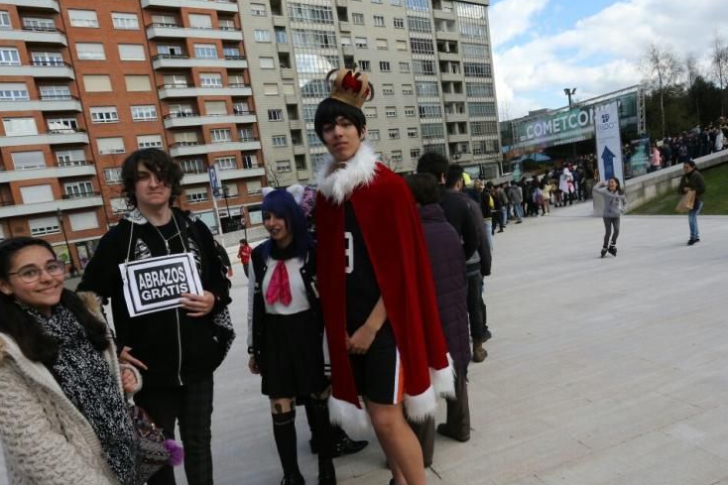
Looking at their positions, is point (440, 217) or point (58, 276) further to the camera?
point (440, 217)

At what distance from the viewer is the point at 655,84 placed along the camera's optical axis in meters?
50.4

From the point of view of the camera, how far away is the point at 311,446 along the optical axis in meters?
3.40

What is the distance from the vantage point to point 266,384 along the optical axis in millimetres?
2656

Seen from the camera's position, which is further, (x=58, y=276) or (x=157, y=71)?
(x=157, y=71)

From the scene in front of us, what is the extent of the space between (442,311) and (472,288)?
1.79 metres

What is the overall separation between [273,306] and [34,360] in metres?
1.22

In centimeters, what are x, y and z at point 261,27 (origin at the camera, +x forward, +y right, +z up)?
(4709, -985, 2072)

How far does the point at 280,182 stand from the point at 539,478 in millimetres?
46759

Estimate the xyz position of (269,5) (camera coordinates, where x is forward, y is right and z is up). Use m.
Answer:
(47.70, -9.17, 23.06)

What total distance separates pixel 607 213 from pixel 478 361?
5.92 m

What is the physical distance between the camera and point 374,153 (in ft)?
7.47

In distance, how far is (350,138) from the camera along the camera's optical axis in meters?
2.20

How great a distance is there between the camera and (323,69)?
2007 inches

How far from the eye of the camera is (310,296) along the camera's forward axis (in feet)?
8.50

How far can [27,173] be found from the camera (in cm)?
3665

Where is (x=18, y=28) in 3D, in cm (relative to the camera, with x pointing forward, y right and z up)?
(3743, -2623, 1617)

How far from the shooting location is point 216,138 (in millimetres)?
44140

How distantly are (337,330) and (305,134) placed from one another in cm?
4795

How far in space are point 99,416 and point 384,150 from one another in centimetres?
5286

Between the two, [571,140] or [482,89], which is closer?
[571,140]

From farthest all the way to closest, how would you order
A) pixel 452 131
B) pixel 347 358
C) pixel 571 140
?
pixel 452 131, pixel 571 140, pixel 347 358

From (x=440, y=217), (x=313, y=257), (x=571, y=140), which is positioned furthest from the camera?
(x=571, y=140)
